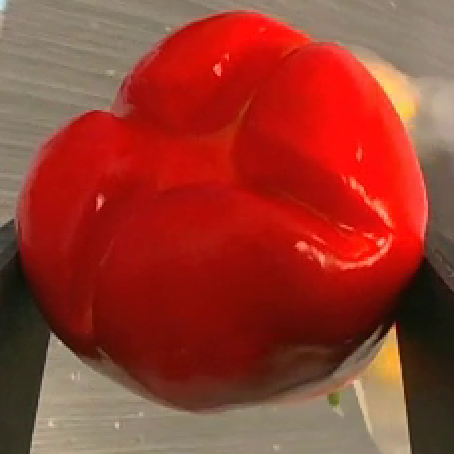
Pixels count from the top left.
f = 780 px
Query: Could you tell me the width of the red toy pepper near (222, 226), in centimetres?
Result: 6.0
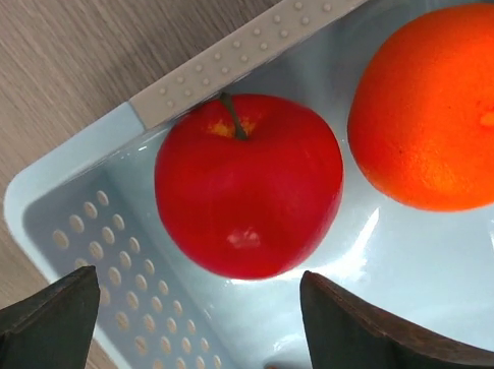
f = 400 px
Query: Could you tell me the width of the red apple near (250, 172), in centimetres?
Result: 7.8
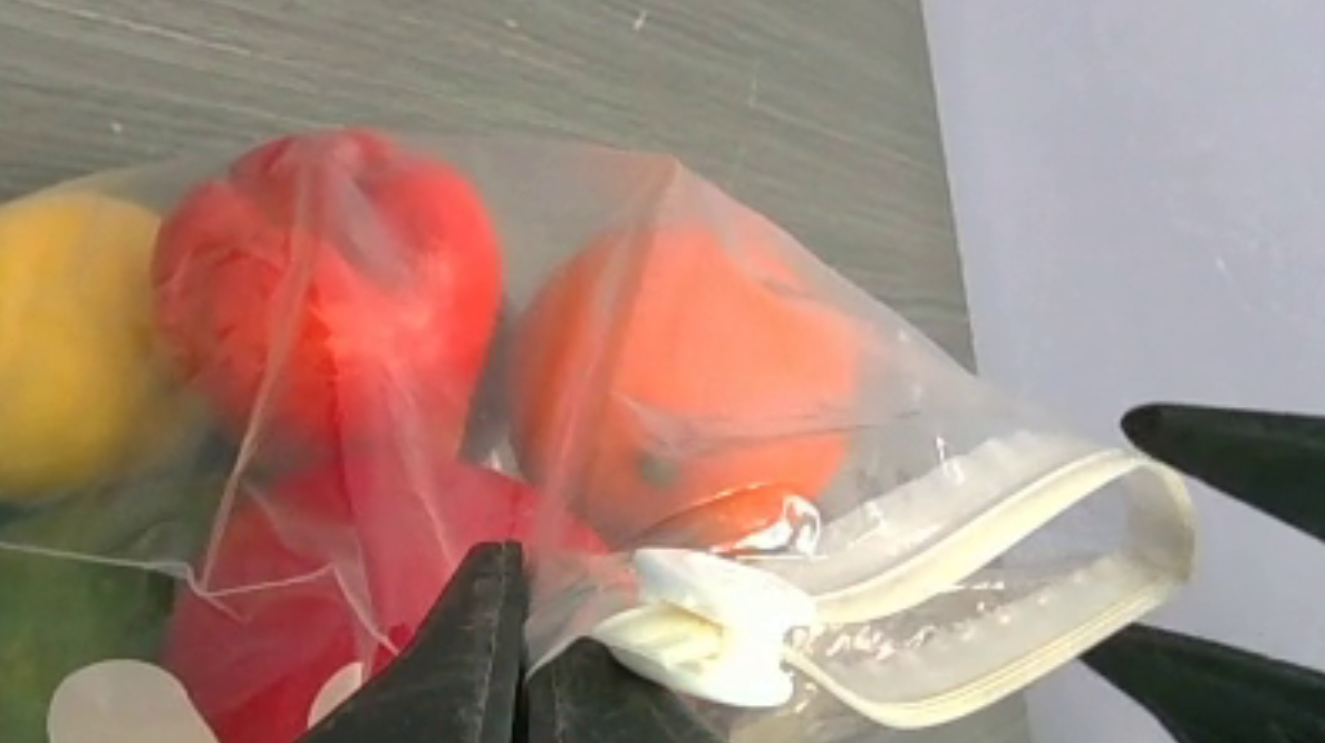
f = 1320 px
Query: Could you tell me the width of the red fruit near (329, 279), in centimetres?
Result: 6.4
